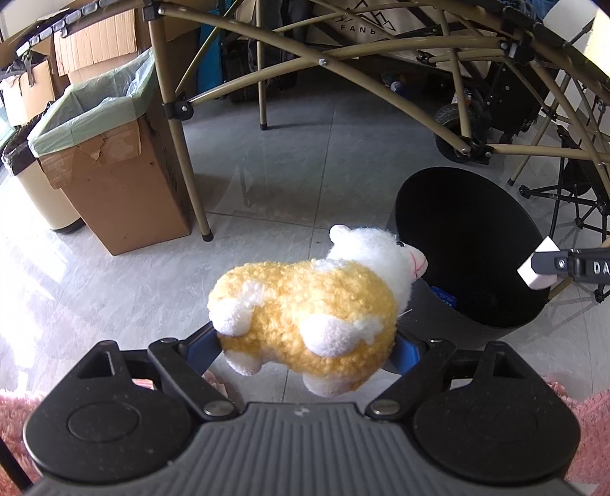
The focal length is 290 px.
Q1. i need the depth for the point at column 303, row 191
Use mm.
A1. Its depth is about 668 mm.

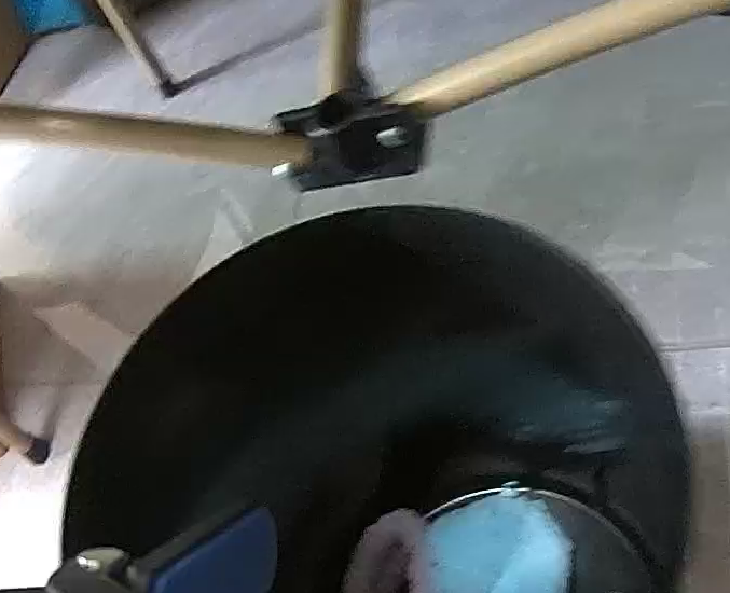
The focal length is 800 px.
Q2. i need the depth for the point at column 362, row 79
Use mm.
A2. Its depth is about 276 mm.

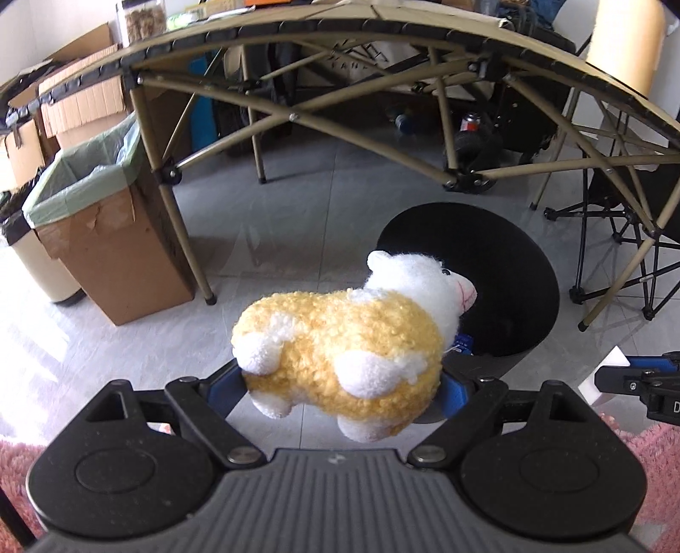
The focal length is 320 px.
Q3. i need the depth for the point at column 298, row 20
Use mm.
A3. Its depth is about 171 mm.

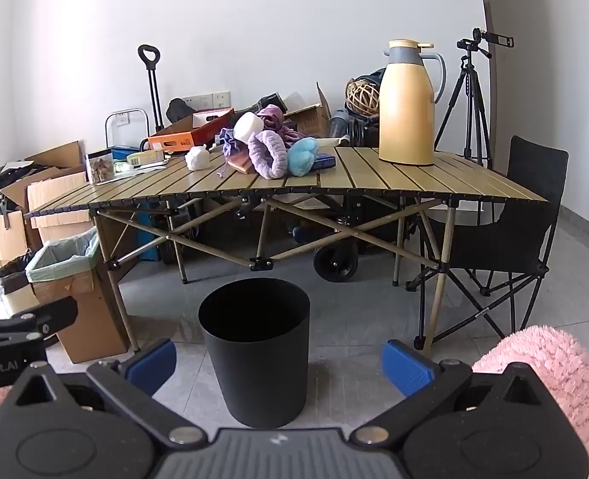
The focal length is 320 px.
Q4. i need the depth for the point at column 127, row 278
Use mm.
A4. Its depth is about 1267 mm.

